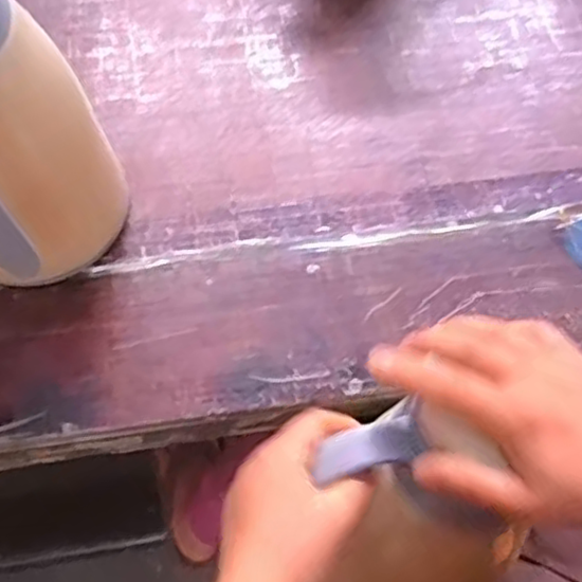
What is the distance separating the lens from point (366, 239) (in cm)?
58.0

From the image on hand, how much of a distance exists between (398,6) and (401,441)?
18.04 inches

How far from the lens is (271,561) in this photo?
1.197 feet

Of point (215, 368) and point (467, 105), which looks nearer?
point (215, 368)

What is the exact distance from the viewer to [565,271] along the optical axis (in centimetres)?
57.4

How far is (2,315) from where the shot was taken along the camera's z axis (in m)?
0.542

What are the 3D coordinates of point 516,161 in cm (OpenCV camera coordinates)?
(19.4, -11.1, 61.5)

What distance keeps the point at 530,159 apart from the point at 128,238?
13.50 inches

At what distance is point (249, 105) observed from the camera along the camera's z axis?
2.081ft

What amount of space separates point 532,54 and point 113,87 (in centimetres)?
37.7

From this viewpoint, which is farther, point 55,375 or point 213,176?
point 213,176

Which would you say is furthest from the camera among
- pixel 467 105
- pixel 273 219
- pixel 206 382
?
pixel 467 105

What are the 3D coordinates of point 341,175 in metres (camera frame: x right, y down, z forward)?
(0.042, -0.096, 0.603)

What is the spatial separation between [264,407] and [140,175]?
0.721 feet

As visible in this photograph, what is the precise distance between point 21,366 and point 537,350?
359mm

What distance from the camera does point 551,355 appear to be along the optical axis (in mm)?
383

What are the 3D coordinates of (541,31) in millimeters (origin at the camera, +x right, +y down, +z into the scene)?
(233, -242, 673)

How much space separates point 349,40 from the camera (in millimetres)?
671

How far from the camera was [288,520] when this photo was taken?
0.375m

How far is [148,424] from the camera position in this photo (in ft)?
1.671

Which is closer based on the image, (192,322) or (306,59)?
(192,322)

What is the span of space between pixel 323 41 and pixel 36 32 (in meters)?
0.284

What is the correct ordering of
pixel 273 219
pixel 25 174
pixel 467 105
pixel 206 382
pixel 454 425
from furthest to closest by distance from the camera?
1. pixel 467 105
2. pixel 273 219
3. pixel 206 382
4. pixel 25 174
5. pixel 454 425
